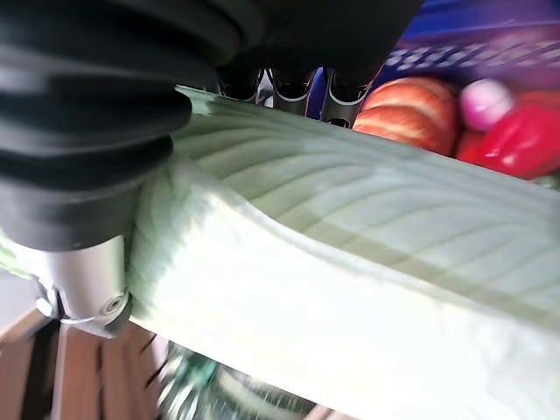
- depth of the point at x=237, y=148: 4 inches
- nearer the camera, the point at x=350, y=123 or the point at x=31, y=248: the point at x=31, y=248
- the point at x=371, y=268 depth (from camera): 3 inches
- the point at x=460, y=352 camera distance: 3 inches
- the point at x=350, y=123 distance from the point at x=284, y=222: 3 inches
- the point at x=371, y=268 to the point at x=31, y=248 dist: 4 inches
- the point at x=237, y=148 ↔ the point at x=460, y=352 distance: 4 inches
